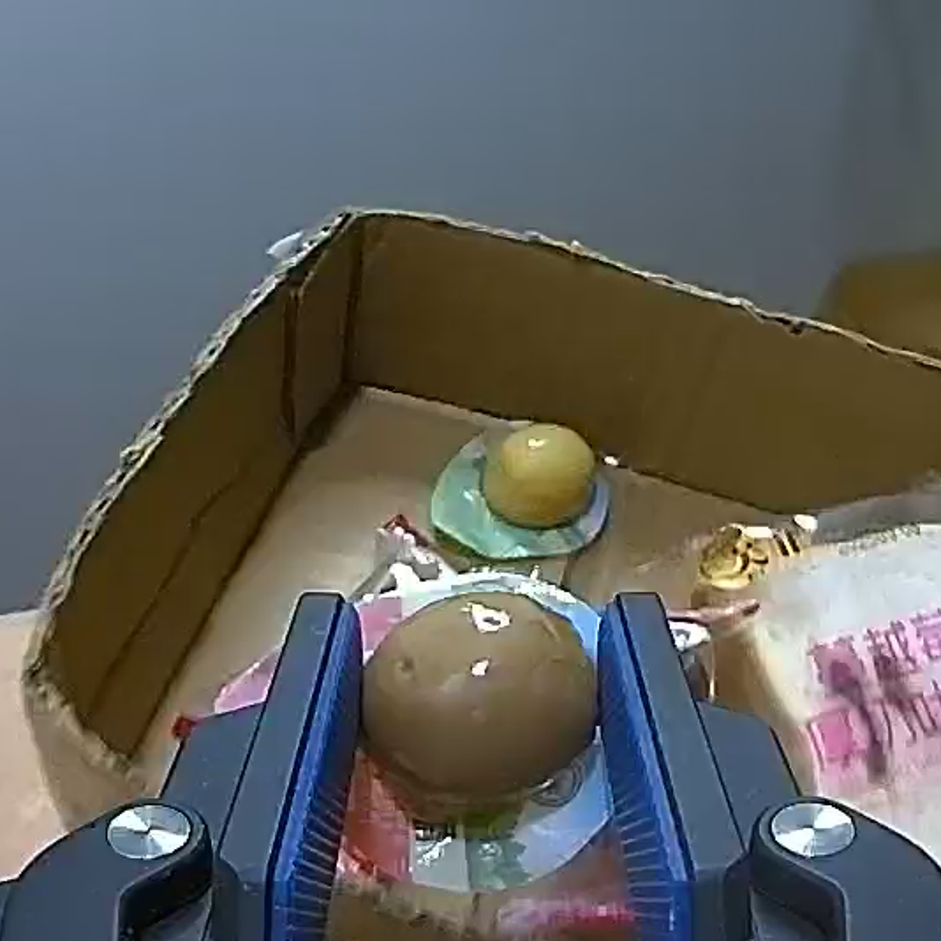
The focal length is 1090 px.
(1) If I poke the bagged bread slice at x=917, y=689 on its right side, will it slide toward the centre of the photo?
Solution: Yes
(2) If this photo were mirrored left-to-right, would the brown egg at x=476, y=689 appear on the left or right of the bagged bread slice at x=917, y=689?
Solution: Right
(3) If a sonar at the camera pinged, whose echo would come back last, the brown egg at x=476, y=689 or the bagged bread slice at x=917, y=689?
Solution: The bagged bread slice
